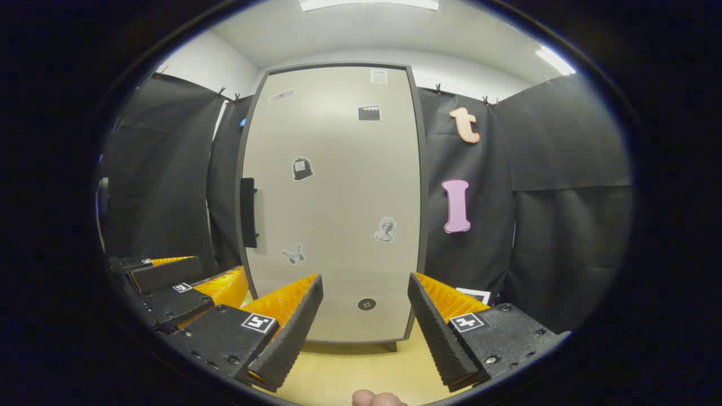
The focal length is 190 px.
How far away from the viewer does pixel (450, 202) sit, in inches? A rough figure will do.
~32 inches.
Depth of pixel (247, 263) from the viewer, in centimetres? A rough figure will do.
~29 centimetres.
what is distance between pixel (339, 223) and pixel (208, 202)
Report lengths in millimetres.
~770 millimetres.
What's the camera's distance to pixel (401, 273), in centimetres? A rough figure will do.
~32 centimetres.
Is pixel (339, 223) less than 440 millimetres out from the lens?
Yes.
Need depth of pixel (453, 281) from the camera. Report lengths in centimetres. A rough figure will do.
~80 centimetres.
